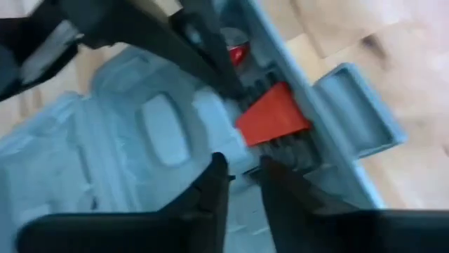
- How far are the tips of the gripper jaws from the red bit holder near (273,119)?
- 1.5 in
